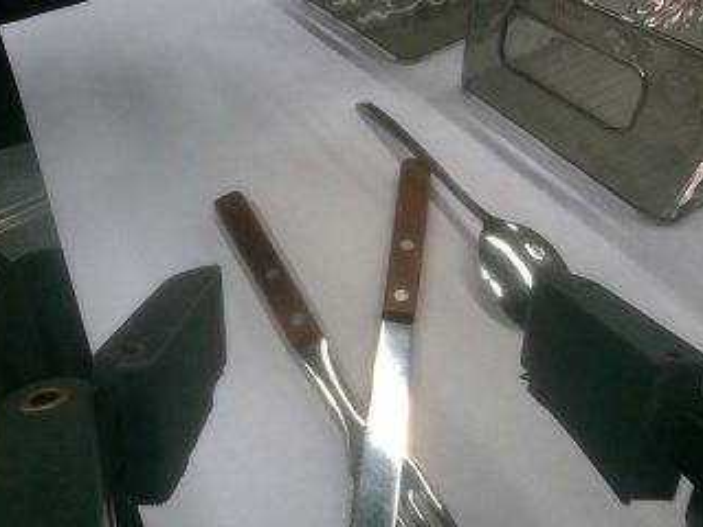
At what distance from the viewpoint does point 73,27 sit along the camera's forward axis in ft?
1.304

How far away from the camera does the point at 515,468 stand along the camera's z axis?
164 mm

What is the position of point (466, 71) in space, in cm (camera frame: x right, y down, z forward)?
(6.9, -11.6, 29.0)

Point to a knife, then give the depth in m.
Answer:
(396, 330), 0.197 m

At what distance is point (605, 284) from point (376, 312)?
0.323 ft

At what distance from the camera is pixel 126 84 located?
336 mm

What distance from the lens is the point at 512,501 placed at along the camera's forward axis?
0.518 feet

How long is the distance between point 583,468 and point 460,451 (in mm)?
40

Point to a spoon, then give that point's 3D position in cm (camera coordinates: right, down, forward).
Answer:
(508, 255), at (6.7, -0.3, 20.6)

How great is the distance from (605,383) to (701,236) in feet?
0.614

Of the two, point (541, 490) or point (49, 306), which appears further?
point (49, 306)

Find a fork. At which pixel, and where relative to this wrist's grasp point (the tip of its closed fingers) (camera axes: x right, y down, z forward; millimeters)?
(291, 306), offset (-29, 11, 86)

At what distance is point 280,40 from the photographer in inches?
14.14

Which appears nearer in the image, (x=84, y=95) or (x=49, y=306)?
(x=49, y=306)

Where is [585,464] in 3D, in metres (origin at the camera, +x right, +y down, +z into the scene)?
(0.079, 0.068, 0.164)

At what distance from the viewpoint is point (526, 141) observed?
26.9 cm

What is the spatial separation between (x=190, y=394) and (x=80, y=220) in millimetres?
217

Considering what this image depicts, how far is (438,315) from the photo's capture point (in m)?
0.204

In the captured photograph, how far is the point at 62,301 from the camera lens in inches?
11.66

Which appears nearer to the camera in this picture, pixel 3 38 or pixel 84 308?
pixel 84 308
